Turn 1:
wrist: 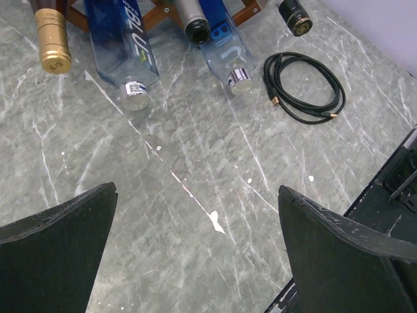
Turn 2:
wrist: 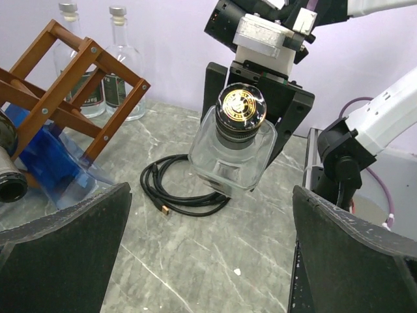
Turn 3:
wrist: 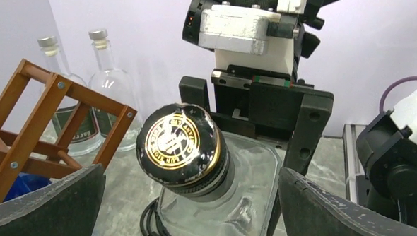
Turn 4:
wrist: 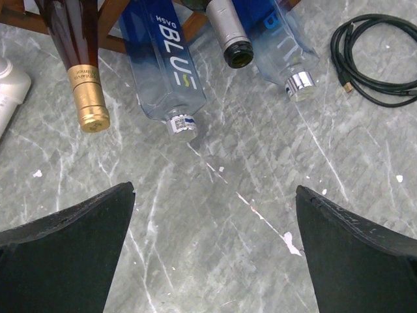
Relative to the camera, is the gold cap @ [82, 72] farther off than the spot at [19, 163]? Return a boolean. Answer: false
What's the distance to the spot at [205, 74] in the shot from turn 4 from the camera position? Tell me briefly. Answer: Maybe 440mm.
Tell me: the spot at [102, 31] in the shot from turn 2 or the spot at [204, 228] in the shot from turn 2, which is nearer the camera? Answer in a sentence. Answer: The spot at [204, 228] in the shot from turn 2 is closest.
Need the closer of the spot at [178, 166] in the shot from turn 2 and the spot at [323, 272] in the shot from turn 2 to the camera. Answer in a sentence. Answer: The spot at [323, 272] in the shot from turn 2 is nearer the lens.
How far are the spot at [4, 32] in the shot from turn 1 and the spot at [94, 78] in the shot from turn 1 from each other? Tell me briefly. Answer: Close to 162mm.
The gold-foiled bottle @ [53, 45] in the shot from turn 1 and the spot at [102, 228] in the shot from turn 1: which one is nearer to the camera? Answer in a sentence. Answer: The spot at [102, 228] in the shot from turn 1 is nearer the lens.
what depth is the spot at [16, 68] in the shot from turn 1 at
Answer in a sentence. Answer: The camera is 417mm from the spot at [16, 68] in the shot from turn 1.
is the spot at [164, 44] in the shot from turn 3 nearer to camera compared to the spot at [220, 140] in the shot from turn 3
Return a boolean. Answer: false
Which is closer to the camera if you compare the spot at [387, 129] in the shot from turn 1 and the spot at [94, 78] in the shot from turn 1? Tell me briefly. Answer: Closer: the spot at [94, 78] in the shot from turn 1
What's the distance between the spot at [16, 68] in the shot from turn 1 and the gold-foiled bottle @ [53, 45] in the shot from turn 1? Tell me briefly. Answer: Around 194mm.
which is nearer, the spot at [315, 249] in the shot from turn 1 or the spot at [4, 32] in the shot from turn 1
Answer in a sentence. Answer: The spot at [315, 249] in the shot from turn 1 is closer to the camera.
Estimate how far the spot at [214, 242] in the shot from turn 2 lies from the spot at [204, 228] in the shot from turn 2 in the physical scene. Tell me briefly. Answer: About 32mm.
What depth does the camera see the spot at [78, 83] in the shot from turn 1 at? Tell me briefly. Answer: Around 429mm.
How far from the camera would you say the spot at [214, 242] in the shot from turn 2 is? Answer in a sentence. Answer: The camera is 417mm from the spot at [214, 242] in the shot from turn 2.
